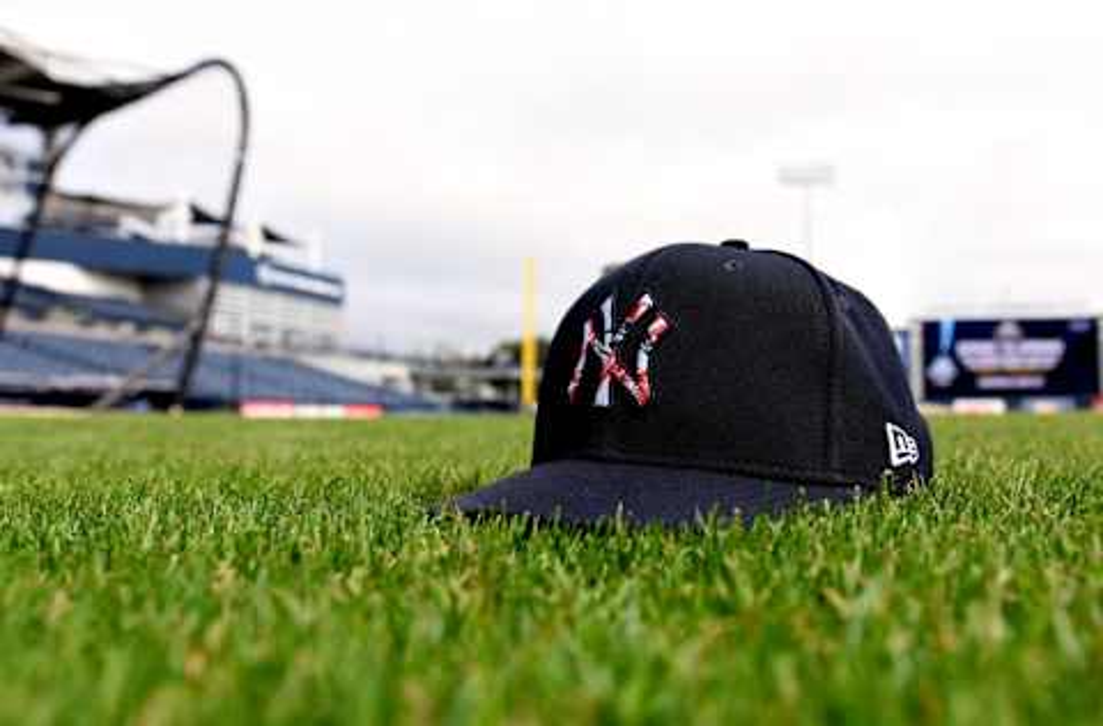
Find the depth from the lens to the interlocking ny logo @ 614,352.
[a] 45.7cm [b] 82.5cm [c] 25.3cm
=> b
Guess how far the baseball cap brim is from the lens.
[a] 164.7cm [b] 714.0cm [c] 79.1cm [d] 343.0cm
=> c
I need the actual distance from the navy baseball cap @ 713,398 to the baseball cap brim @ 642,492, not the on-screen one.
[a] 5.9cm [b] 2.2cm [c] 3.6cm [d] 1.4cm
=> a
